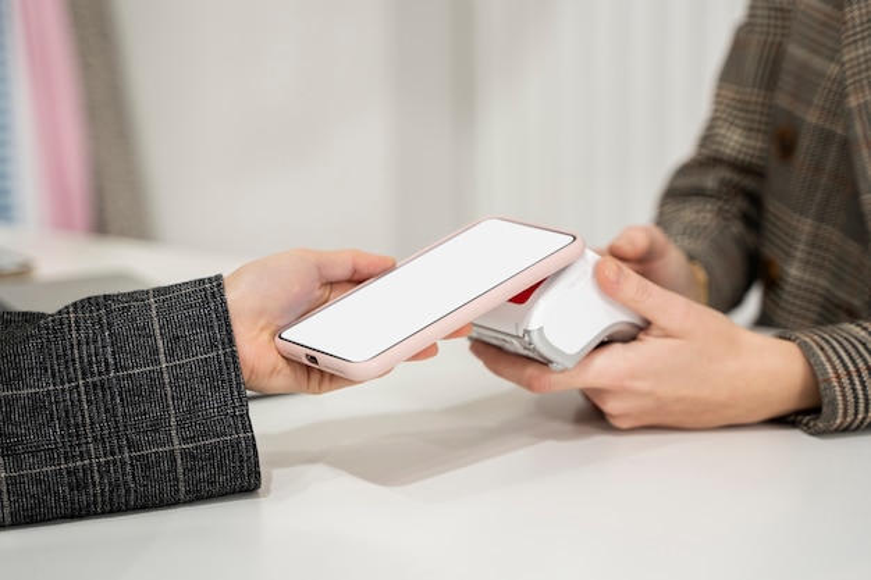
1. Looking at this picture, how long is the smartphone?
1. 69.6 cm
2. 14.8 cm
3. 150.8 cm
4. 32.1 cm
2
